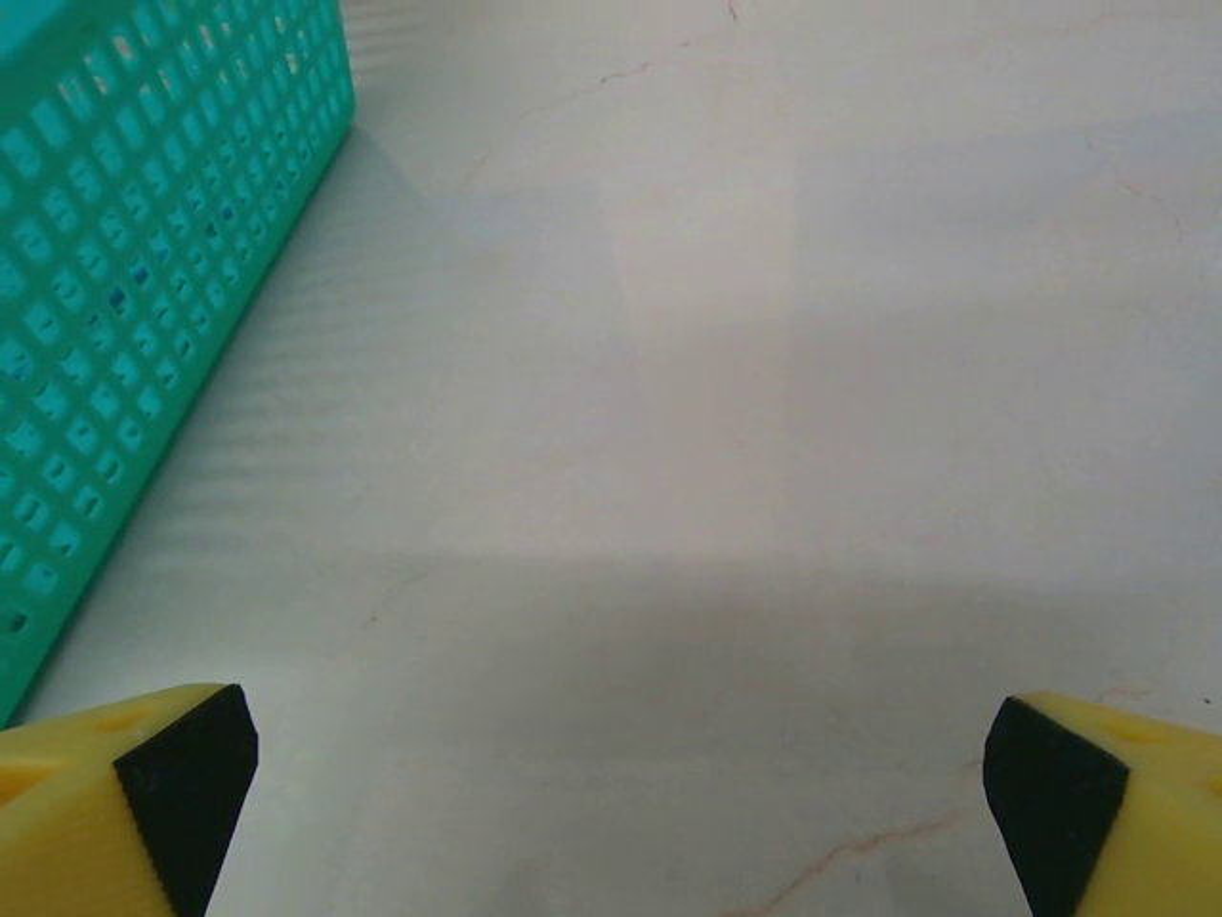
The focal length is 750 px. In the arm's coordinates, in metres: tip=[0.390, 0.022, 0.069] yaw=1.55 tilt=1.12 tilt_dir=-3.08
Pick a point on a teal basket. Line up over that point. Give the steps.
Teal basket: pixel (172, 128)
Spot straight below the gripper: (662, 821)
Gap right in the picture ≈ -0.118 m
Gap up in the picture ≈ 0.157 m
Picture right, in the arm's axes = (cos(yaw), sin(yaw)) = (cos(1.55), sin(1.55)) = (0.021, 1.000)
Picture up, in the arm's axes = (-sin(yaw), cos(yaw)) = (-1.000, 0.021)
Move = gap right × picture right + gap up × picture up = -0.118 × (0.021, 1.000) + 0.157 × (-1.000, 0.021) = (-0.159, -0.115) m
New position = tip + move = (0.390, 0.022) + (-0.159, -0.115) = (0.231, -0.093) m
Length of the move = √((-0.159)² + (-0.115)²) = 0.196 m
Lined up before the move (within 0.02 m)? 0.196 ≥ 0.02, so no
